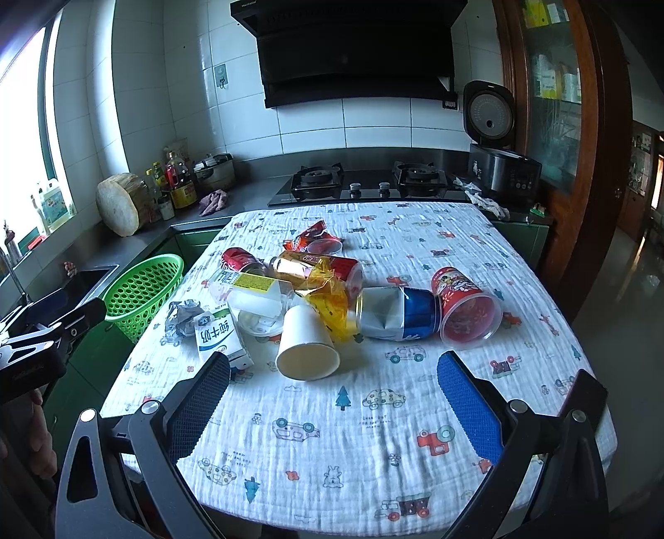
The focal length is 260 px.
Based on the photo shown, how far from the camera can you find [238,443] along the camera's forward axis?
0.776 feet

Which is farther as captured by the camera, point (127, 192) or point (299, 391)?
point (127, 192)

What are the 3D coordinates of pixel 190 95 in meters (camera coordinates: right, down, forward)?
(-0.779, -1.035, 0.964)

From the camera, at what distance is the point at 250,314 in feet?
1.284

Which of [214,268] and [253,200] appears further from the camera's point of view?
[253,200]

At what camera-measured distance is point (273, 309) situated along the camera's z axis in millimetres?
361

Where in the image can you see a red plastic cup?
(467, 307)

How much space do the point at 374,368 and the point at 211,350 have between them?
0.700 ft

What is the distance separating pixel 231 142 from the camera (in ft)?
3.778

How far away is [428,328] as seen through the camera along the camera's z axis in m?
0.309

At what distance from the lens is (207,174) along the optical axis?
1037 millimetres

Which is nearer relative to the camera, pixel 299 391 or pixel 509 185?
pixel 299 391

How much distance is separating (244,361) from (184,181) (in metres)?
1.034

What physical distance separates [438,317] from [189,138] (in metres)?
1.534

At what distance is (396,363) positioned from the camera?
310 mm

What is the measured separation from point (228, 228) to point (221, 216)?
0.204 m

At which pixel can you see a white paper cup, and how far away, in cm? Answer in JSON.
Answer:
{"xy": [307, 346], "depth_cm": 27.5}

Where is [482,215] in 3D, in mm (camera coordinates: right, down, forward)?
(446, -196, 640)

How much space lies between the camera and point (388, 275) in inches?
17.91
